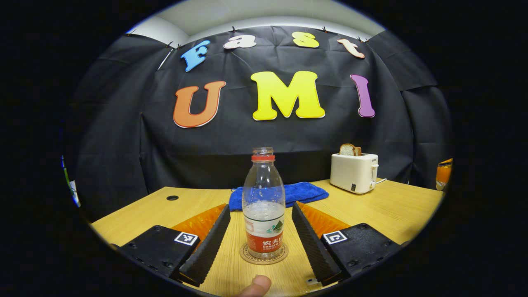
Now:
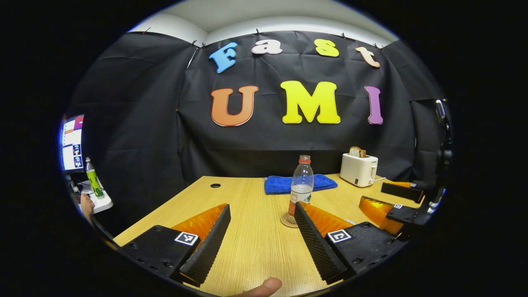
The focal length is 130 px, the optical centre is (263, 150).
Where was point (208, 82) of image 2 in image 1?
[175, 82]
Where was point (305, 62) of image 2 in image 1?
[280, 53]
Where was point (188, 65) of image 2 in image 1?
[160, 66]
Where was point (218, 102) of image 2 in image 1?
[181, 101]
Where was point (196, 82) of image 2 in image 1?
[164, 82]
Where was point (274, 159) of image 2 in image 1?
[243, 165]
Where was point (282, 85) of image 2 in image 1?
[252, 77]
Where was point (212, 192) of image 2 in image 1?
[165, 205]
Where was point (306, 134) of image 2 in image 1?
[283, 133]
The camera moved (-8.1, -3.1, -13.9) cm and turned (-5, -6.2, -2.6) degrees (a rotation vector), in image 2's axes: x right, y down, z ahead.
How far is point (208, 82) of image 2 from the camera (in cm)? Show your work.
Same point in image 1: (175, 82)
Lens distortion: too large to triangulate
Depth ≈ 68.4 cm
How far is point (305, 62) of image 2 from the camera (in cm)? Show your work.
Same point in image 1: (280, 53)
Lens distortion: too large to triangulate
Depth ≈ 61.3 cm
